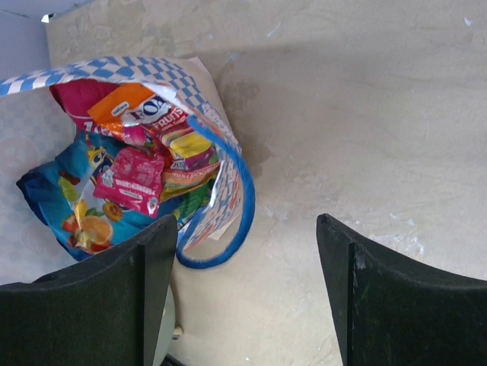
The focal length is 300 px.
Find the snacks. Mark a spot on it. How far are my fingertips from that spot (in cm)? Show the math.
Where the fingertips would meet: at (246, 219), depth ≈ 15.0 cm
Snacks: at (125, 179), depth ≈ 35.3 cm
Forward = object depth − fingertip depth = 35.3 − 15.0 = 20.3 cm
Right of the fingertips ≈ -14.4 cm
Down from the fingertips ≈ -2.5 cm
Distance = √(forward² + right² + down²) = √(20.3² + (-14.4)² + (-2.5)²) = 25.0 cm
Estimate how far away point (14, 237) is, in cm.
32.5
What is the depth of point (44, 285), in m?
0.06
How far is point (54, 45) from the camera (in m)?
0.68
